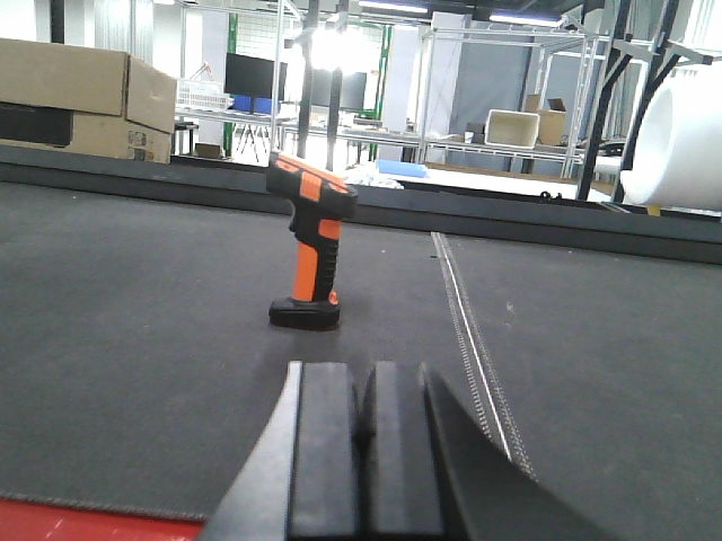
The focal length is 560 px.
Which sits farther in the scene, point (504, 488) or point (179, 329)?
point (179, 329)

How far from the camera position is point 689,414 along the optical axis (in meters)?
0.495

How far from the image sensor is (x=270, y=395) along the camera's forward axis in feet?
1.487

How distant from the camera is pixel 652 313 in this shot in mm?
759

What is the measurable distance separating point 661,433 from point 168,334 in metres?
0.444

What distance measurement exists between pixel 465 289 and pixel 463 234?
0.360 m

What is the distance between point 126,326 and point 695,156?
4.333ft

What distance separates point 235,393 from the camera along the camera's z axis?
450mm

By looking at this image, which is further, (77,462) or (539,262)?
(539,262)

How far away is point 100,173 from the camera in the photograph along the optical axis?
3.737 feet

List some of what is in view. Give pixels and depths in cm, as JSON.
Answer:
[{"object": "white roll", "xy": [683, 135], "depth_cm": 133.2}]

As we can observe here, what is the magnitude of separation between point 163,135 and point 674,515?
1.285 m

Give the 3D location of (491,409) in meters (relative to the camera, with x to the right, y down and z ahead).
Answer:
(0.108, 0.132, 0.470)

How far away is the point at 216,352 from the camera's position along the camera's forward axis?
1.698 feet

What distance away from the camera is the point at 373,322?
62.8cm

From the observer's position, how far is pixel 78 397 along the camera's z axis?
423 mm

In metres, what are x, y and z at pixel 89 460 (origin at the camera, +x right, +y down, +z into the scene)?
(-0.171, 0.131, 0.355)

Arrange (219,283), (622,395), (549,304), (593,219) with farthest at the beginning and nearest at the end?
(593,219) → (549,304) → (219,283) → (622,395)
